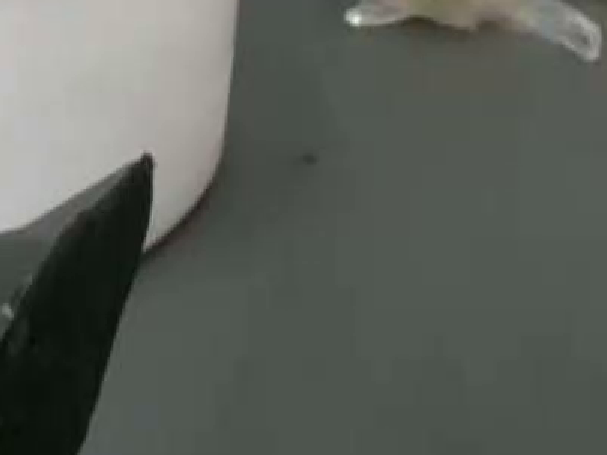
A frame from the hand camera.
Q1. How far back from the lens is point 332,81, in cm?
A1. 35 centimeters.

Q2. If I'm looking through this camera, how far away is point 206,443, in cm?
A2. 19 centimeters.

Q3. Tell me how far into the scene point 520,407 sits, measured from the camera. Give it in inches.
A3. 8 inches.

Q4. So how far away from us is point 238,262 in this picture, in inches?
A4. 10 inches.

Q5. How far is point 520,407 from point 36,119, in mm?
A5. 136 millimeters.

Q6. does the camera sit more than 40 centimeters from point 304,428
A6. No.

